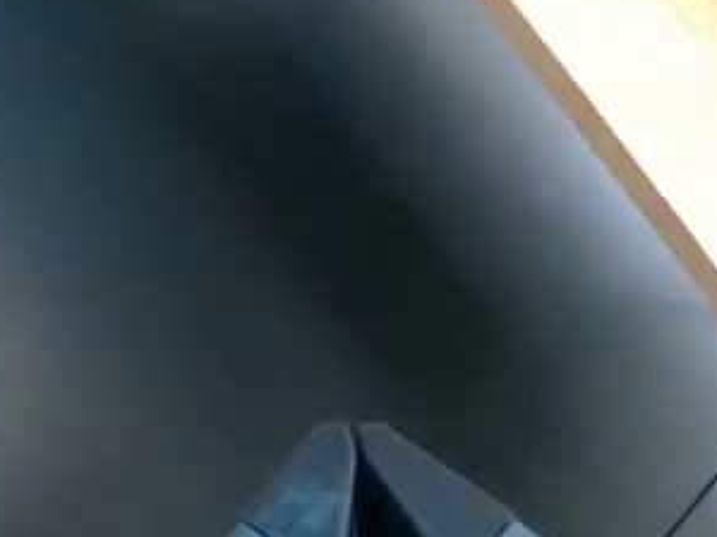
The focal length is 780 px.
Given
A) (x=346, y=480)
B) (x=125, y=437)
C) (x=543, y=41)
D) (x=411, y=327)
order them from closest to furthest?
(x=346, y=480) → (x=543, y=41) → (x=125, y=437) → (x=411, y=327)

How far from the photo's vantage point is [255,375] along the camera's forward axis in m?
0.336

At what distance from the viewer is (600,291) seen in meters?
0.412

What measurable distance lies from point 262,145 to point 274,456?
144 mm

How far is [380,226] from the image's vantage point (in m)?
0.377

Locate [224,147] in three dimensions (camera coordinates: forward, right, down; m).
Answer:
(0.359, -0.063, -0.055)

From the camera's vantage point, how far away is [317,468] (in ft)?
0.281

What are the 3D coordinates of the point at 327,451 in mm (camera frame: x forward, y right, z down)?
(91, -4, 22)

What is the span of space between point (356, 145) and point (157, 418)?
0.532 ft

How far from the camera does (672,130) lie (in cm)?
25.8

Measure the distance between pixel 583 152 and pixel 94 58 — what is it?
0.835 feet

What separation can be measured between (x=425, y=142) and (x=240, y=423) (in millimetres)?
169

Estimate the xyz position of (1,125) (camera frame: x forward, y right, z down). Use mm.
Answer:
(325, -154, -61)

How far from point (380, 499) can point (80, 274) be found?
267 millimetres

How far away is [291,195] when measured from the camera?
36.5 cm

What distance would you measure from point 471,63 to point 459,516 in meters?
0.373

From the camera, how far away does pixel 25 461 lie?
293 mm

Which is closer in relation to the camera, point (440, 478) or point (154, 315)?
point (440, 478)

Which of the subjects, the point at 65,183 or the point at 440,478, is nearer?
the point at 440,478

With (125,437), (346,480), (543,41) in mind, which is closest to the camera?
(346,480)

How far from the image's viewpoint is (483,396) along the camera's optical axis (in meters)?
0.372

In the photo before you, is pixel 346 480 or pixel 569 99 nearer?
pixel 346 480

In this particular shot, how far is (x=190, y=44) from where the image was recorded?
36.7 cm
